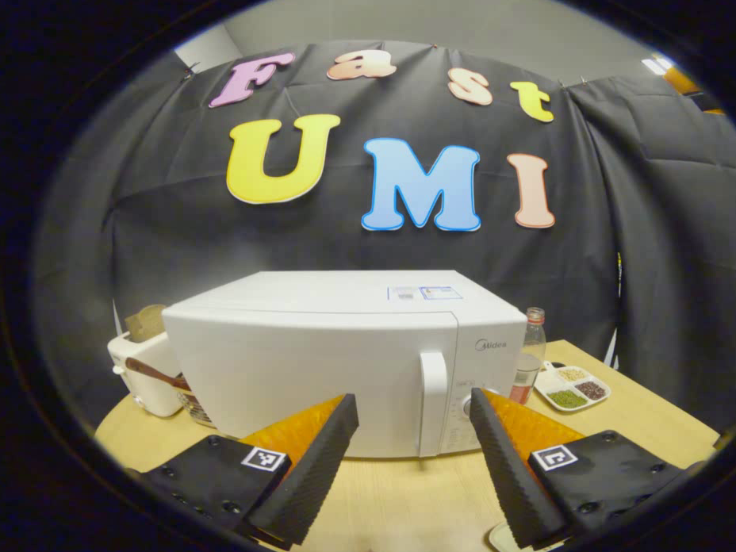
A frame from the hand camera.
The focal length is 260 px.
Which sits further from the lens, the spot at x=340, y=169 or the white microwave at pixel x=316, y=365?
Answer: My answer is the spot at x=340, y=169.
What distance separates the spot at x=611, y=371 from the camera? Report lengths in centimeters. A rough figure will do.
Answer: Maybe 36 cm.
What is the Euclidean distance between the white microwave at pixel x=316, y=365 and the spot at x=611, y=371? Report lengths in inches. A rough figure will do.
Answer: Approximately 27 in.
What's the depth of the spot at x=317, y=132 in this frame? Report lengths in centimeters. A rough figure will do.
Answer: About 63 cm from the camera.
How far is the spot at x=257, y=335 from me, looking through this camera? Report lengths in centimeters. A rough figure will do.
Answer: Somewhere near 23 cm.
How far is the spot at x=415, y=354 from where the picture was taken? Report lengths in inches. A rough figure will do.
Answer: Estimated at 9 in.
